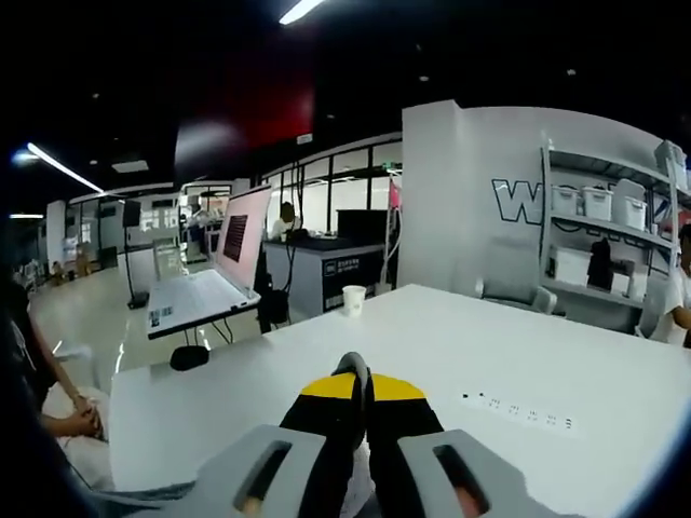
| line length the white paper cup at column 352, row 300 to the big white counter at column 454, row 345 (centimeters) | 32 |
| estimated depth of the surface at column 475, row 134 (centimeters) | 203 |
| the big white counter at column 454, row 345 depth value (centimeters) | 52 |
| nearer item, the surface at column 278, row 273 vs the surface at column 354, row 321 | surface at column 354, row 321 |
| farther object (the surface at column 443, row 255 | the white paper cup at column 352, row 300) | surface at column 443, row 255 |
| foreground pick, the surface at column 519, row 379 vs the surface at column 396, row 144 | surface at column 519, row 379 |
| the surface at column 285, row 357 depth (from camera) (centimeters) | 46 |
